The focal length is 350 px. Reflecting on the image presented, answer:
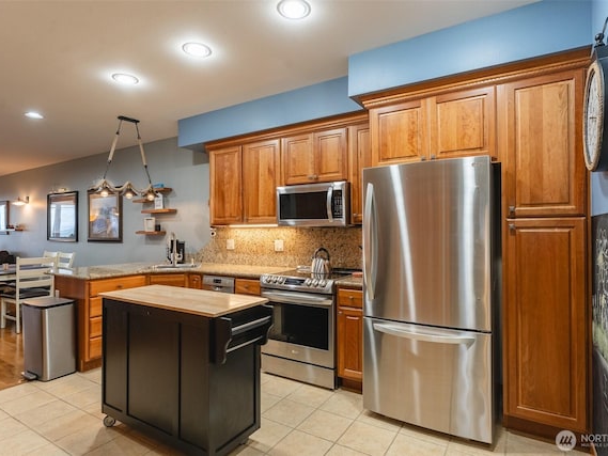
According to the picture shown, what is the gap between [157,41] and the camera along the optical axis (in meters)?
2.51

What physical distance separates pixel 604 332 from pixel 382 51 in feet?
7.28

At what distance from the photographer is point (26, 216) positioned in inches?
300

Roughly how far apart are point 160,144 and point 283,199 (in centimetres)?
266

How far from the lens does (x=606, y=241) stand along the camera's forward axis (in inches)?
67.3

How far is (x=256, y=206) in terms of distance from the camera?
3.81 metres

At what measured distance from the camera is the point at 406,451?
2.12 meters

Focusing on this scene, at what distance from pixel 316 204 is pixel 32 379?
297 centimetres

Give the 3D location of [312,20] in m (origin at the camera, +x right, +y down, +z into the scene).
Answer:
(0.06, -1.33, 2.27)

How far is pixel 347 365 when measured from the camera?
112 inches

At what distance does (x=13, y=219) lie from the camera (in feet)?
26.2

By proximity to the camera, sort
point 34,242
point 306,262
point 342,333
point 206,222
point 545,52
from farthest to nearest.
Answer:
point 34,242, point 206,222, point 306,262, point 342,333, point 545,52

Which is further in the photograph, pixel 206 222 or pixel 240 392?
pixel 206 222

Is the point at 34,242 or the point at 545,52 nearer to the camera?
the point at 545,52

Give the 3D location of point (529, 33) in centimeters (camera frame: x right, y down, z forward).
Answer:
(135, -116, 208)

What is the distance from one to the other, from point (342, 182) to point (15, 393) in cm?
322

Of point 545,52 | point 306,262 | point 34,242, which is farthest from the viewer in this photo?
point 34,242

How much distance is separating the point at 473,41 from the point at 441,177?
3.00 ft

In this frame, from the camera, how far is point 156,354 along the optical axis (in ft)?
6.93

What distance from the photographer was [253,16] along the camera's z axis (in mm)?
2231

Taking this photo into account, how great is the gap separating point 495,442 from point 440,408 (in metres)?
0.38

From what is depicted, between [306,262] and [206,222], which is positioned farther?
[206,222]

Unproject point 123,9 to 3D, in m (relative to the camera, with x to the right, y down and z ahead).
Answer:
(-1.09, -1.32, 2.16)
